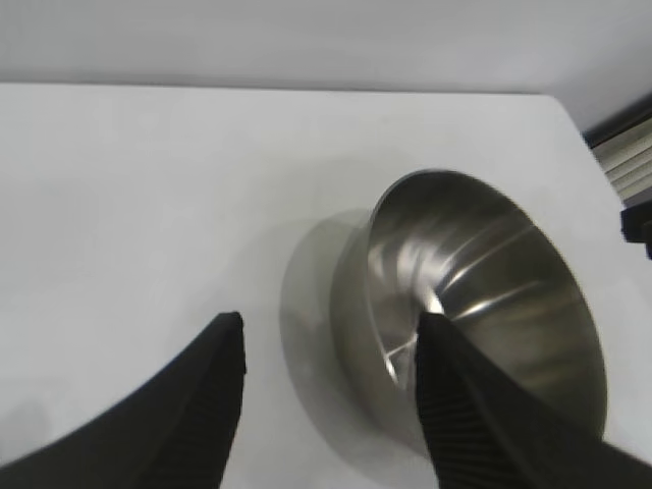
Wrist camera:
**Need depth of the spot at pixel (62, 160) from the camera.**
32.7 cm

**Is the spot at pixel (216, 279) in excess of 50 cm from the lens?**
no

**If you measured straight from the spot at pixel (608, 154) to the spot at pixel (574, 31) with a ruler, what would you get?**
50.8 cm

